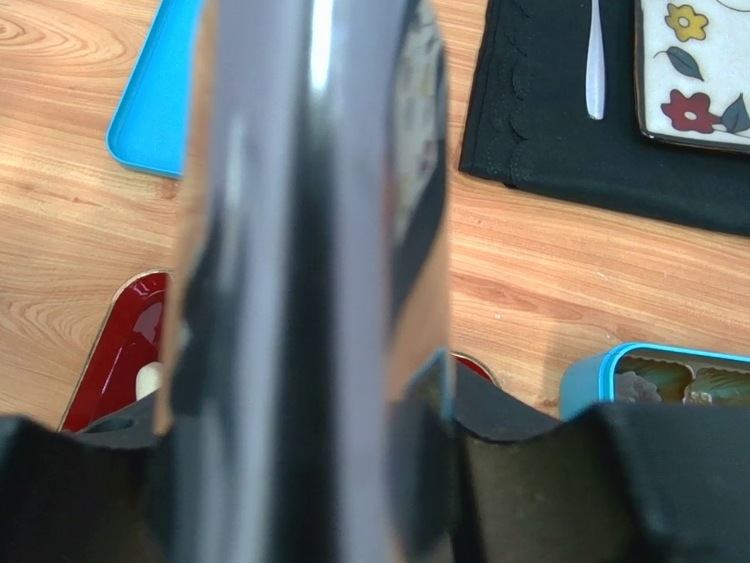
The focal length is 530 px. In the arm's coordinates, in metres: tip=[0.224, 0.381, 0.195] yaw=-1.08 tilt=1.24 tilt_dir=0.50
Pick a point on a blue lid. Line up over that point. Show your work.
Blue lid: at (146, 137)
Where the gripper would land: (330, 328)
Offset right in the picture: about -0.138 m
Offset up in the picture: about 0.181 m
Picture right, in the arm's axes = (cos(yaw), sin(yaw)) = (cos(-1.08), sin(-1.08)) = (0.471, -0.882)
Picture up, in the arm's axes = (-sin(yaw), cos(yaw)) = (0.882, 0.471)
Move = offset right * picture right + offset up * picture up = -0.138 * (0.471, -0.882) + 0.181 * (0.882, 0.471) = (0.095, 0.207) m
New position = tip + move = (0.224, 0.381) + (0.095, 0.207) = (0.319, 0.588) m
Length of the move = sqrt(0.095^2 + 0.207^2) = 0.228 m
Lined up before the move (within 0.02 m)? 0.228 >= 0.02, so no
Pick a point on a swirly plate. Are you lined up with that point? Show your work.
Swirly plate: at (748, 40)
Where the gripper would land: (330, 328)
Offset right in the picture: about 0.294 m
Offset up in the picture: about 0.245 m
Picture right, in the arm's axes = (cos(yaw), sin(yaw)) = (cos(-1.08), sin(-1.08)) = (0.471, -0.882)
Picture up, in the arm's axes = (-sin(yaw), cos(yaw)) = (0.882, 0.471)
Move = offset right * picture right + offset up * picture up = 0.294 * (0.471, -0.882) + 0.245 * (0.882, 0.471) = (0.355, -0.144) m
New position = tip + move = (0.224, 0.381) + (0.355, -0.144) = (0.579, 0.237) m
Length of the move = sqrt(0.355^2 + (-0.144)^2) = 0.383 m
Lined up (within 0.02 m)? 0.383 >= 0.02, so no
